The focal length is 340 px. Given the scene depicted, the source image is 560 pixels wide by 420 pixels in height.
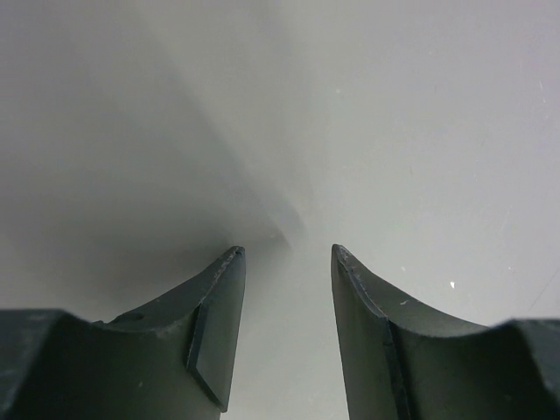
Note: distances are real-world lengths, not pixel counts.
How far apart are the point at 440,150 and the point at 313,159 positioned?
9.4cm

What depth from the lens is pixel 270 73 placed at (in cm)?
14.2

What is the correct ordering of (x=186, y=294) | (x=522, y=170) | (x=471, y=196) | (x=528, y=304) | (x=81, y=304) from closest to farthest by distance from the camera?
(x=186, y=294), (x=81, y=304), (x=471, y=196), (x=522, y=170), (x=528, y=304)

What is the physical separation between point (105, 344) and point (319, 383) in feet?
0.574

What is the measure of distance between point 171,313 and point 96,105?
78mm

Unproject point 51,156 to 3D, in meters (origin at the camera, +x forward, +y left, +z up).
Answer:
(0.110, 0.076, 0.018)

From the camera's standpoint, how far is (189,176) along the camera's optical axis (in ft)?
0.439

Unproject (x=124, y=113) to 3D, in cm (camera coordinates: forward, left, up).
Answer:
(11.8, 5.6, 3.4)

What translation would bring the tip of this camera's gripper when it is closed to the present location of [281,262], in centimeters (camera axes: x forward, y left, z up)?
(1.4, 0.2, -0.5)

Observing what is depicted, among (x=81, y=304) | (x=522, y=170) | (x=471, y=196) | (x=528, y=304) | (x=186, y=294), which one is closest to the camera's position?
(x=186, y=294)

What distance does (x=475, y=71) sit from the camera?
0.209m

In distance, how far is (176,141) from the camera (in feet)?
0.422

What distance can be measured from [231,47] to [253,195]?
60 millimetres

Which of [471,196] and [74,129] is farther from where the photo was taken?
[471,196]

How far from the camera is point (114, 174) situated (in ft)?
0.394

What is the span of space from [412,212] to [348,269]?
10.9 cm

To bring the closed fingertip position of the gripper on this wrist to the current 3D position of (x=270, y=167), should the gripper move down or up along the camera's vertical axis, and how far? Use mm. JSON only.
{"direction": "up", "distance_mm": 38}

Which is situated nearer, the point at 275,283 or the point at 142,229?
the point at 142,229

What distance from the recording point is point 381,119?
17.7cm

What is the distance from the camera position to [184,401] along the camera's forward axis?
0.073 metres

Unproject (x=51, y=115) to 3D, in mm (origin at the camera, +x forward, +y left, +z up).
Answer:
(108, 74, 30)

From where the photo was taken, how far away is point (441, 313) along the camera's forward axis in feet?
0.253

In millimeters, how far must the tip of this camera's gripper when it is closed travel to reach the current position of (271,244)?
12

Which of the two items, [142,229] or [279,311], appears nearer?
[142,229]

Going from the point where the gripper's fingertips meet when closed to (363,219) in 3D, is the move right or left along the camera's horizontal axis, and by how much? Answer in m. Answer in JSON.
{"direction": "right", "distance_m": 0.042}

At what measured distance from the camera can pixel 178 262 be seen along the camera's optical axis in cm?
13.8

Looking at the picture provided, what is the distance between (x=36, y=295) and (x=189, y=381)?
7.8 centimetres
